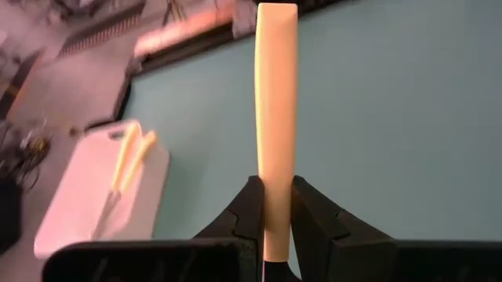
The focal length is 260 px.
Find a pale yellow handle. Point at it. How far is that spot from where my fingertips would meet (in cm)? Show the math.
Where the fingertips would meet: at (276, 187), depth ~ 11.0 cm
Pale yellow handle: at (278, 15), depth ~ 8.9 cm
Forward = object depth - fingertip depth = 8.9 - 11.0 = -2.1 cm
Right of the fingertips ~ -0.1 cm
Down from the fingertips ~ -6.4 cm
Straight-line distance = sqrt(forward**2 + right**2 + down**2) = sqrt((-2.1)**2 + (-0.1)**2 + (-6.4)**2) = 6.7 cm
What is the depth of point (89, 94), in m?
2.579
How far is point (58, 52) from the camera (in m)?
3.483
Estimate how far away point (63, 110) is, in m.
2.625
